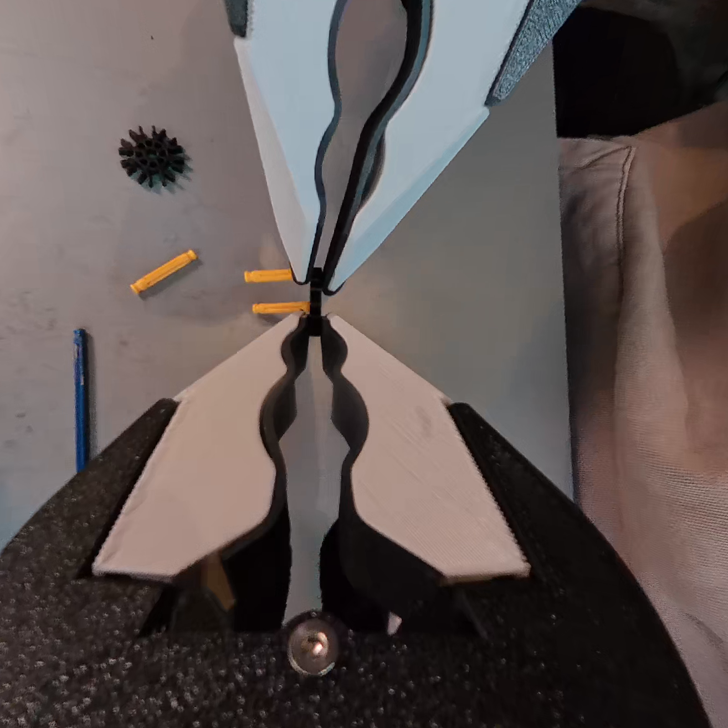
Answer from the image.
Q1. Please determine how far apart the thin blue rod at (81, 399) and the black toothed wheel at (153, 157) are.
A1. about 9.2 centimetres

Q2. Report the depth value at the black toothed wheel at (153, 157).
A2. about 15.8 centimetres

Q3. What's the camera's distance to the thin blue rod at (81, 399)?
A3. about 13.7 centimetres

